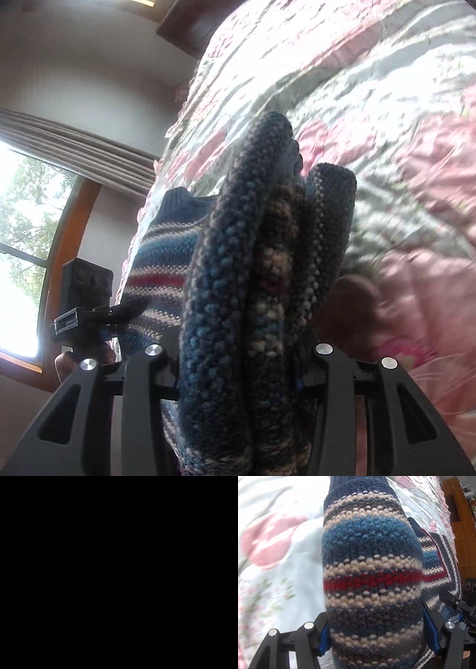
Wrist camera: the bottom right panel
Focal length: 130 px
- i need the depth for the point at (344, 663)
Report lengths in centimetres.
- Around 7.8 cm.
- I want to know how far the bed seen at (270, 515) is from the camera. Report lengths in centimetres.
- Around 11.8 cm.
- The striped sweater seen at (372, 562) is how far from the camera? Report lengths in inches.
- Around 3.1 in.
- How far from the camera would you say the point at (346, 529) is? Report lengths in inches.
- Around 3.3 in.
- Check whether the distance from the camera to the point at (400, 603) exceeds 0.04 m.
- Yes.
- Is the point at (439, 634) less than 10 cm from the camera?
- Yes.
